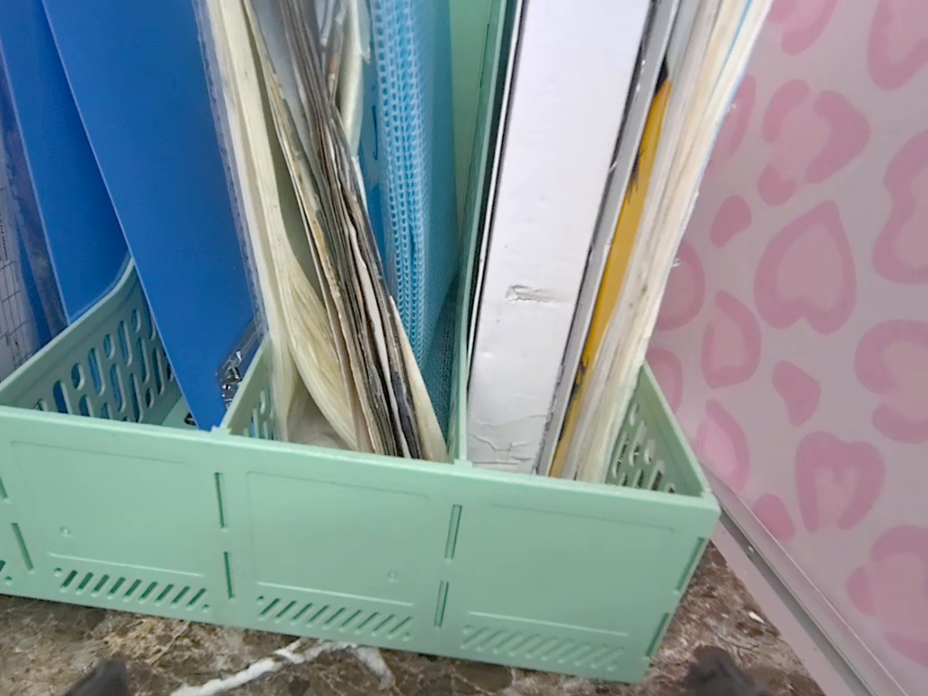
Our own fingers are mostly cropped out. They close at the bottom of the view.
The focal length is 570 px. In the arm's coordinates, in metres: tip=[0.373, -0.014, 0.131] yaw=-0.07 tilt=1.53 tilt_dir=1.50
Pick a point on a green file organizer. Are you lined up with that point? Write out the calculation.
Green file organizer: pixel (52, 488)
Spot straight below the gripper: below the image
Offset right in the image ≈ -0.124 m
Offset up in the image ≈ 0.096 m
Image right, in the arm's axes = (cos(yaw), sin(yaw)) = (cos(-0.07), sin(-0.07)) = (0.998, -0.070)
Image up, in the arm's axes = (-sin(yaw), cos(yaw)) = (0.070, 0.998)
Move = offset right × image right + offset up × image up = -0.124 × (0.998, -0.070) + 0.096 × (0.070, 0.998) = (-0.117, 0.104) m
Goal = tip + move = (0.373, -0.014) + (-0.117, 0.104) = (0.256, 0.090) m
Length of the move = √((-0.117)² + 0.104²) = 0.157 m
Lined up (within 0.02 m)? 0.157 ≥ 0.02, so no
